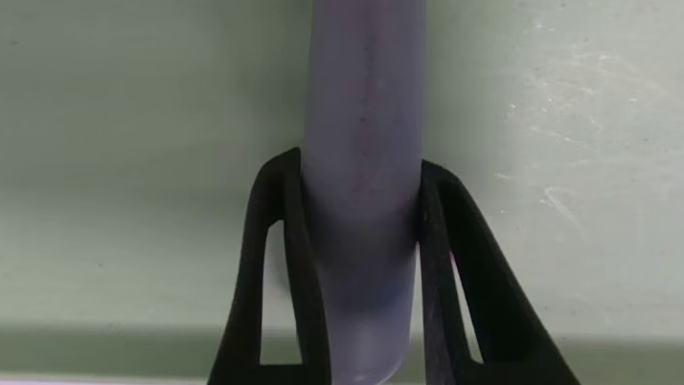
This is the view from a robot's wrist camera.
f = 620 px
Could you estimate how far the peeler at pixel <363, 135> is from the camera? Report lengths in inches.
5.0 inches

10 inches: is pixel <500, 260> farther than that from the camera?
no

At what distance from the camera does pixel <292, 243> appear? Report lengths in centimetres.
12.3 centimetres

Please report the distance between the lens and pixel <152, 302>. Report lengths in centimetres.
14.7 centimetres

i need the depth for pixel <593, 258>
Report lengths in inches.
5.7 inches

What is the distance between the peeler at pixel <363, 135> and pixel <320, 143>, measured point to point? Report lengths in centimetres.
1.0 centimetres

